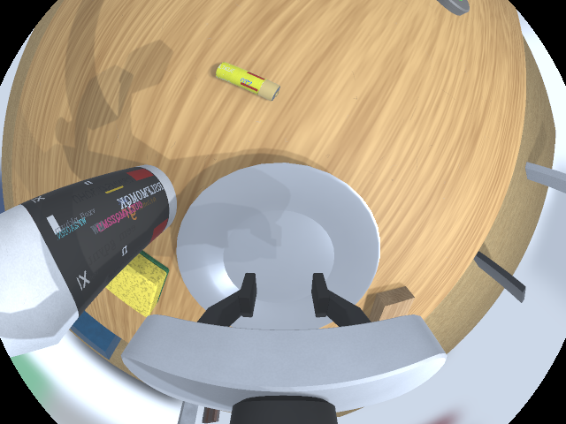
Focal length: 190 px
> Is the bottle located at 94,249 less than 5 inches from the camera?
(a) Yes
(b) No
(a) Yes
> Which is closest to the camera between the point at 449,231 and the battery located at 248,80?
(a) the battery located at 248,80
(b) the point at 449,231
(a) the battery located at 248,80
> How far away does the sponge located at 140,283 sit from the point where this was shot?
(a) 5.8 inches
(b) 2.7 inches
(a) 5.8 inches
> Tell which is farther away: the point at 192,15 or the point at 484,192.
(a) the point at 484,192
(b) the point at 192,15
(a) the point at 484,192
